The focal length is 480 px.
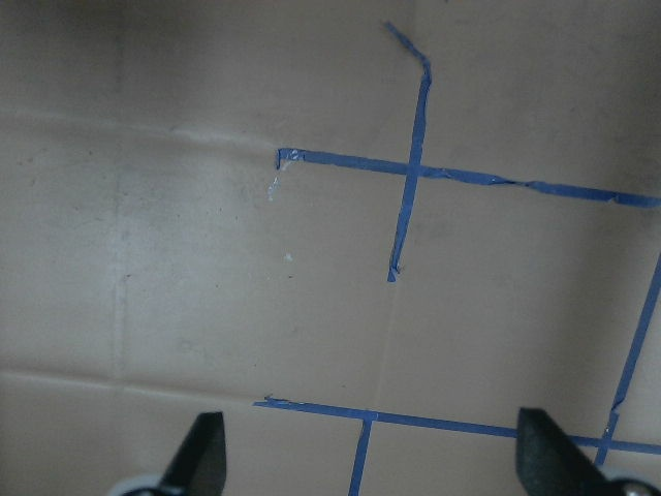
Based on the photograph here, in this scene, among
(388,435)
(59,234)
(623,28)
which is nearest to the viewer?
(623,28)

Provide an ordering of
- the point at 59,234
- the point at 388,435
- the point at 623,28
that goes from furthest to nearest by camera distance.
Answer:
the point at 388,435, the point at 59,234, the point at 623,28

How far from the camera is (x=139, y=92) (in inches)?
15.78

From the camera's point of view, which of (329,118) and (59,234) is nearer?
(329,118)

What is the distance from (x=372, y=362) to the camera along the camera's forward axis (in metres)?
0.46

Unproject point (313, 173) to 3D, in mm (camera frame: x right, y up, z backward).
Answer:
(-17, 65, -416)

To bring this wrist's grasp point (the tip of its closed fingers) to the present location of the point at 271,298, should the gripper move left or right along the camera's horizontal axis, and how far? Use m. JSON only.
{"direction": "left", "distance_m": 0.069}

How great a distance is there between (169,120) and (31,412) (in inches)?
12.80

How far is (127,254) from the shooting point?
43.6cm

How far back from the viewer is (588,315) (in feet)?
1.46

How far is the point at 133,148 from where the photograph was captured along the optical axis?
0.41m

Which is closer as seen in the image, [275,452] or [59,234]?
[59,234]

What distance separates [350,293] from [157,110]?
231 millimetres

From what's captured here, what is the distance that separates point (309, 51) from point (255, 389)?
0.31 meters

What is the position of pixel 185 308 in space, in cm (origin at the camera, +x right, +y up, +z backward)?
(-13.7, -5.6, -44.8)

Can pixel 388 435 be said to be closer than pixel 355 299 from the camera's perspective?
No

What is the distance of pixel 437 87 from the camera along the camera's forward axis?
0.40 m

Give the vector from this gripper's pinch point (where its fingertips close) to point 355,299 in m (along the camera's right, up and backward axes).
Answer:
(0.010, 0.010, -0.284)

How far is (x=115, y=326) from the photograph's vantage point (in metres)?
0.45

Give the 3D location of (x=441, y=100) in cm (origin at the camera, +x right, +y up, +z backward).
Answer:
(9.1, 12.3, -40.0)

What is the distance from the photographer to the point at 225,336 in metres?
0.46

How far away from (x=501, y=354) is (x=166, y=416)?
332mm

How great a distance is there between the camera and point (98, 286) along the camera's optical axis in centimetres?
44.4

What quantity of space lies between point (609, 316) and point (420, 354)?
0.585ft

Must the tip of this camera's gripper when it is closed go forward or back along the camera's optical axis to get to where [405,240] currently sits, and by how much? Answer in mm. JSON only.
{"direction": "forward", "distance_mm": 270}

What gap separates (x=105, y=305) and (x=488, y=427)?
38.7 centimetres

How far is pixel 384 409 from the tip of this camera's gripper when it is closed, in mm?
331
